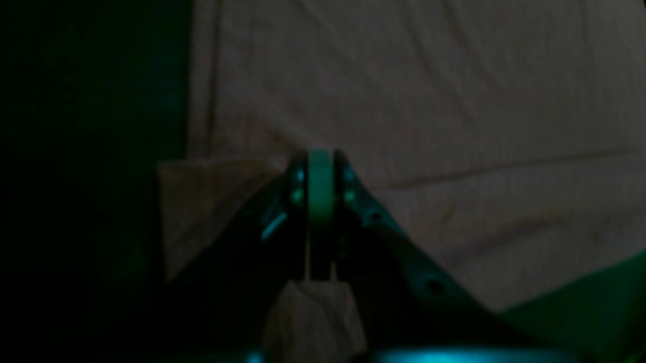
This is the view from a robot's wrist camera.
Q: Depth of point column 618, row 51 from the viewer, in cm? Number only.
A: 26.9
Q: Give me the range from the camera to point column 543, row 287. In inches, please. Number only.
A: 8.4
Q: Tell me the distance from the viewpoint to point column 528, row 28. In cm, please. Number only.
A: 21.9
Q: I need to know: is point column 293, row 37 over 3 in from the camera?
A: yes
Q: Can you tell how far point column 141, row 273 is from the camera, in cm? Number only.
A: 11.9
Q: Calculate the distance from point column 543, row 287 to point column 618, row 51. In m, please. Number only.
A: 0.222
